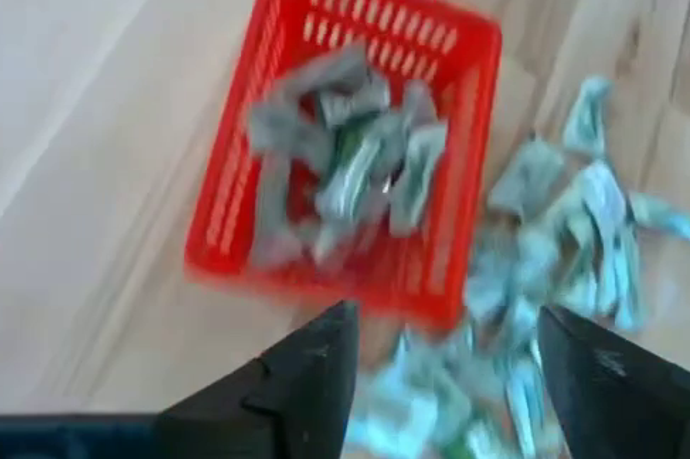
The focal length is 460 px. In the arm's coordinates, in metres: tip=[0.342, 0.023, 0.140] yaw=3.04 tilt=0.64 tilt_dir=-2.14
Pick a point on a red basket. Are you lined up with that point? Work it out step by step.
Red basket: at (434, 44)
Spot straight below the gripper: (351, 339)
Gap right in the picture ≈ 0.034 m
Gap up in the picture ≈ 0.153 m
Picture right, in the arm's axes = (cos(yaw), sin(yaw)) = (cos(3.04), sin(3.04)) = (-0.995, 0.101)
Picture up, in the arm's axes = (-sin(yaw), cos(yaw)) = (-0.101, -0.995)
Move = gap right · picture right + gap up · picture up = 0.034 · (-0.995, 0.101) + 0.153 · (-0.101, -0.995) = (-0.049, -0.149) m
Target = tip + move = (0.342, 0.023) + (-0.049, -0.149) = (0.293, -0.126) m
Distance to move = √((-0.049)² + (-0.149)²) = 0.157 m
Lined up (within 0.02 m)? 0.157 ≥ 0.02, so no
